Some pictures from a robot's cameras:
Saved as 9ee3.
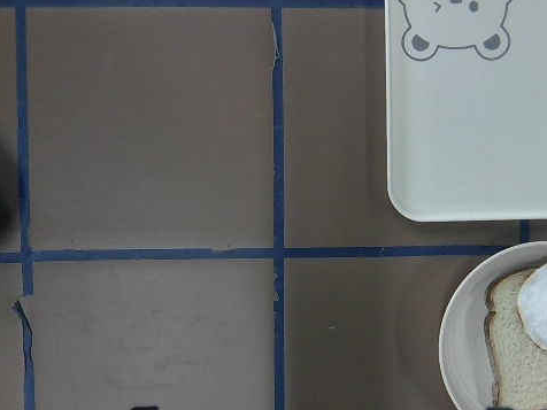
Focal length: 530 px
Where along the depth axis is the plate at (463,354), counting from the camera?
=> 50.5 centimetres
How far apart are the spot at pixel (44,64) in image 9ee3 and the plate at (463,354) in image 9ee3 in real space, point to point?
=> 48.3 centimetres
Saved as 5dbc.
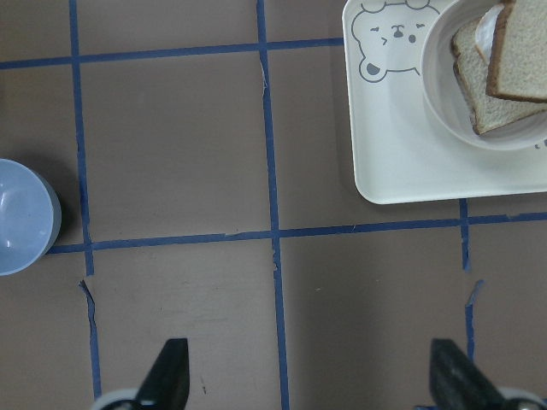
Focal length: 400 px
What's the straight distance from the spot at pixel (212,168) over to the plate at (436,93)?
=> 29.9 centimetres
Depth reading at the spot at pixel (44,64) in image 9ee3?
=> 50.6 centimetres
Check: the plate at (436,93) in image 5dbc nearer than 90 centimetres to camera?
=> Yes
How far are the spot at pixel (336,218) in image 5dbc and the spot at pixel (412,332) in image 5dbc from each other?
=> 17.3 centimetres
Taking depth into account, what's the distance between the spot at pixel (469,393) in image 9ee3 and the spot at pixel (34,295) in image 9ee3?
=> 42.4 centimetres
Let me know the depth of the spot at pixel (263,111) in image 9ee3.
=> 51.1 centimetres
